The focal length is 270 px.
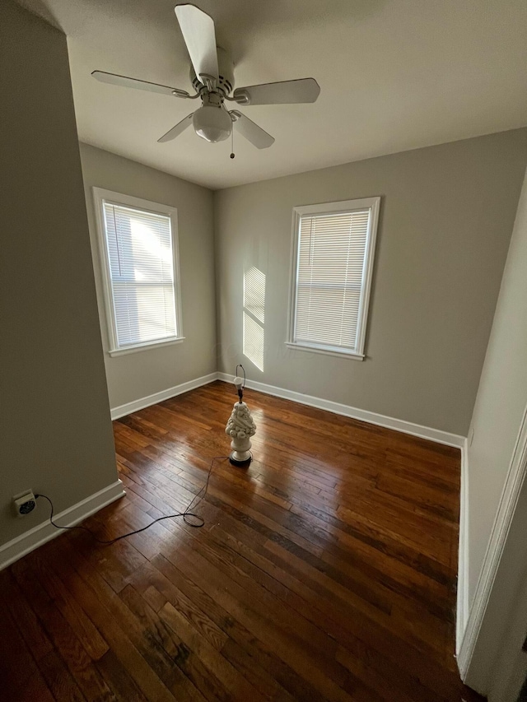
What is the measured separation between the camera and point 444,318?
241 centimetres

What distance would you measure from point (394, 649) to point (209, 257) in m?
3.88

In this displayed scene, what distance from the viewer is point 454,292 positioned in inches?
92.0

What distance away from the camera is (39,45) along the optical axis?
1.26 m

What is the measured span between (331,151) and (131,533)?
3.31 meters

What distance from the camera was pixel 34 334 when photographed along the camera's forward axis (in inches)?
54.4

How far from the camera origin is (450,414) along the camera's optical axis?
8.27 feet

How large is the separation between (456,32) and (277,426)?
2870mm

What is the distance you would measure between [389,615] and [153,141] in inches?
140

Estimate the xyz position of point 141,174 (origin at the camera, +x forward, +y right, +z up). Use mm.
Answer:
(2801, -1276, 1839)

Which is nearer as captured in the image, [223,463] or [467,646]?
[467,646]

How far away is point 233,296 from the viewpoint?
12.3 feet

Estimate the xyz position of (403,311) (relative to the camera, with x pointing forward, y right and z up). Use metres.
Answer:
(2.59, 1.35, 0.38)

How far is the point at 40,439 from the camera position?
1468mm

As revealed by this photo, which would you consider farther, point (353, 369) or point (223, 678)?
point (353, 369)

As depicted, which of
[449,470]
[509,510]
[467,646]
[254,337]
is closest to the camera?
[509,510]

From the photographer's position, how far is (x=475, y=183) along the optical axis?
2135mm

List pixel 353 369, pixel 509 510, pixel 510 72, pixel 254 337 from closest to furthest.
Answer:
1. pixel 509 510
2. pixel 510 72
3. pixel 353 369
4. pixel 254 337

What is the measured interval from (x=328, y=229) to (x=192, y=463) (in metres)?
2.66

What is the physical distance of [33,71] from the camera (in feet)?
4.12

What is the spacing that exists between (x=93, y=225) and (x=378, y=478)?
3.33m

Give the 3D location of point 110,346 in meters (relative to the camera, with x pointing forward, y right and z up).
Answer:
(2.82, -1.61, 0.04)

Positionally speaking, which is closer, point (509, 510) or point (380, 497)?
point (509, 510)
